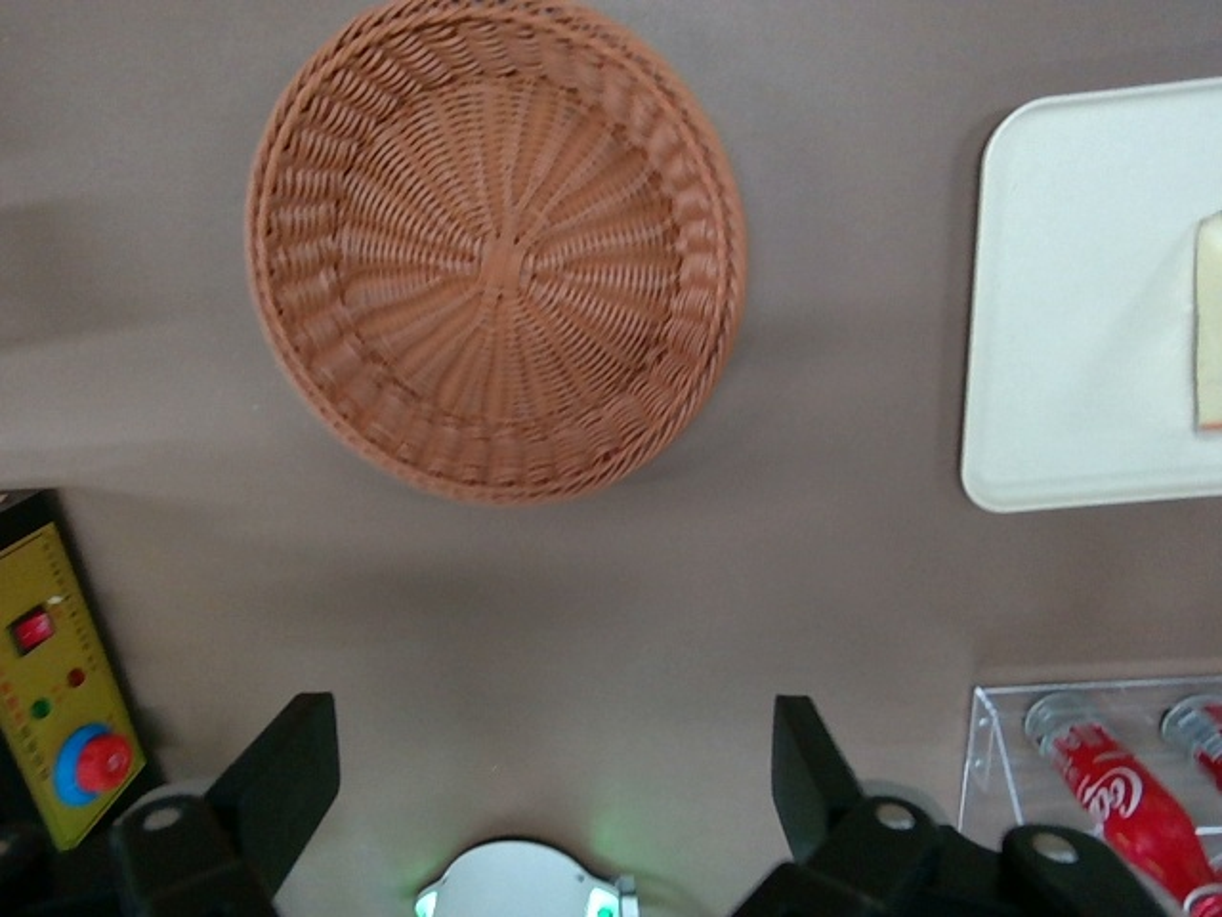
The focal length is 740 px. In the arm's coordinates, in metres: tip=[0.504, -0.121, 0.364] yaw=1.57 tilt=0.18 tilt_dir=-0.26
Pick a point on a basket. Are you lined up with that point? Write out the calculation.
Basket: pixel (499, 247)
Spot straight below the gripper: (618, 371)
Offset right in the image ≈ -0.074 m
Offset up in the image ≈ 0.079 m
Image right, in the arm's axes = (cos(yaw), sin(yaw)) = (cos(1.57), sin(1.57)) = (0.001, 1.000)
Image up, in the arm's axes = (-sin(yaw), cos(yaw)) = (-1.000, 0.001)
Move = offset right × image right + offset up × image up = -0.074 × (0.001, 1.000) + 0.079 × (-1.000, 0.001) = (-0.079, -0.074) m
Goal = tip + move = (0.504, -0.121) + (-0.079, -0.074) = (0.425, -0.195) m
Distance to move = √((-0.079)² + (-0.074)²) = 0.108 m
Lined up (within 0.02 m)? 0.108 ≥ 0.02, so no
